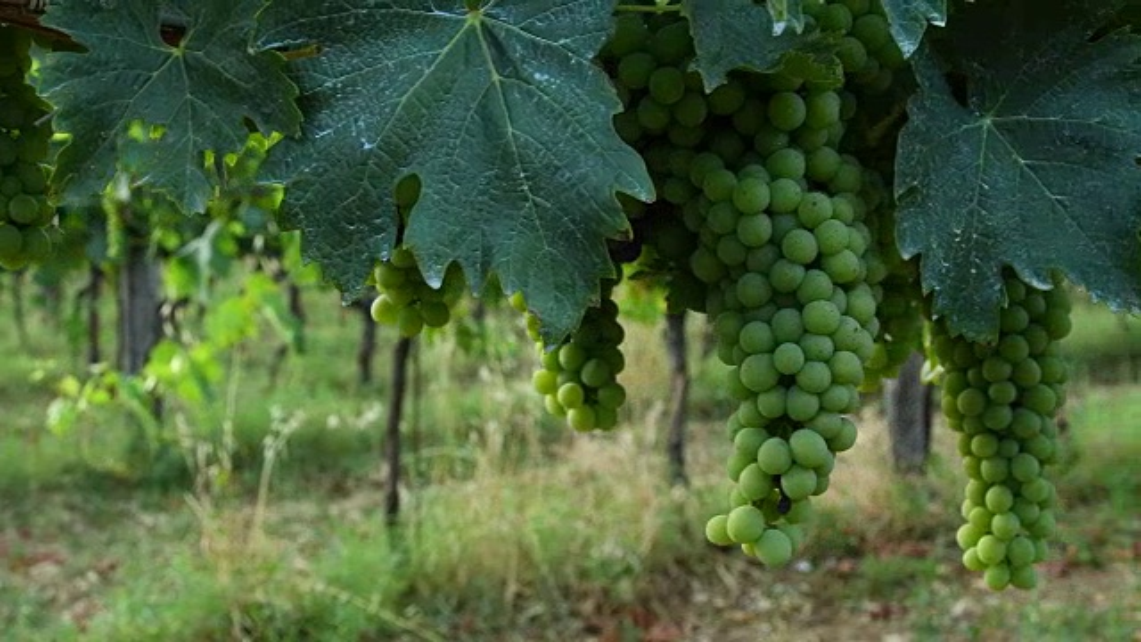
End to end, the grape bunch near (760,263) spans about 0.200 meters.
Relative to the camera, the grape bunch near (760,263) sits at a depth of 0.772 meters.
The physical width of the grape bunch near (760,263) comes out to 0.075 meters.
